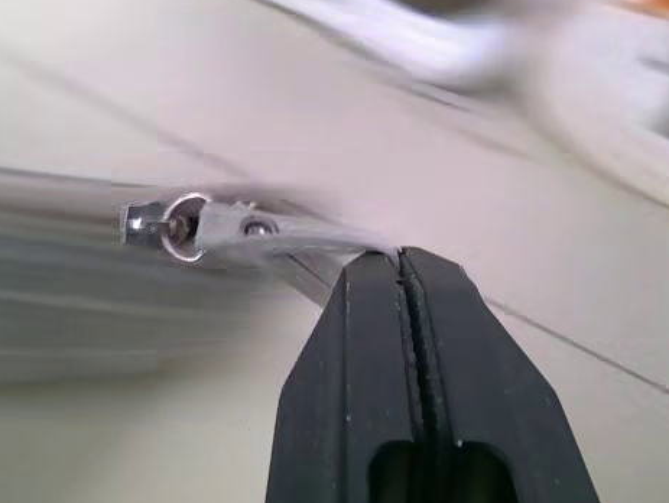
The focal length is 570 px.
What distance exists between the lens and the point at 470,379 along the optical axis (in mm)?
64

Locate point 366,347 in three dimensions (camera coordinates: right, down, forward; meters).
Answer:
(0.004, 0.011, 0.068)

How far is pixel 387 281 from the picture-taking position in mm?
81

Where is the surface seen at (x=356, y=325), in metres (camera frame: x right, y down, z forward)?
(0.003, 0.009, 0.071)

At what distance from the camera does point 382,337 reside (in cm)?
6.9

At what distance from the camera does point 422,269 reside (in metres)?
0.084

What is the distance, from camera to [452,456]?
0.059 metres

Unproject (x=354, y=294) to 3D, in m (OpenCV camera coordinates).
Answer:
(0.003, 0.006, 0.077)

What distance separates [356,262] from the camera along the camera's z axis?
8.6 centimetres

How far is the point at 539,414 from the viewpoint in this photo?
0.062 m

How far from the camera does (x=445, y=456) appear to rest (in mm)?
59

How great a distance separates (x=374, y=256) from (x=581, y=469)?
0.042 metres

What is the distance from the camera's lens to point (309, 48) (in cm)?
34.3
